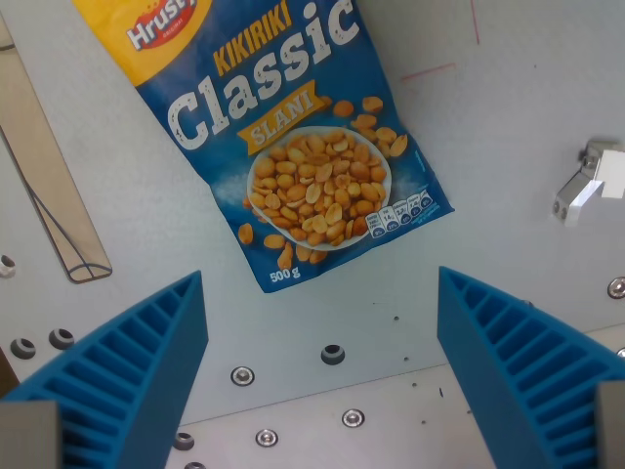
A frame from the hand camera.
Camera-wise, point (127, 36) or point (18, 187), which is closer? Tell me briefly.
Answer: Weighing point (127, 36) against point (18, 187) for camera distance, the nearer is point (127, 36).
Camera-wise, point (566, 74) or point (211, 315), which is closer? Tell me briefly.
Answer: Weighing point (566, 74) against point (211, 315) for camera distance, the nearer is point (566, 74).
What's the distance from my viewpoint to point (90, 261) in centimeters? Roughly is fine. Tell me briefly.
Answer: In this image, the depth of point (90, 261) is roughly 41 cm.
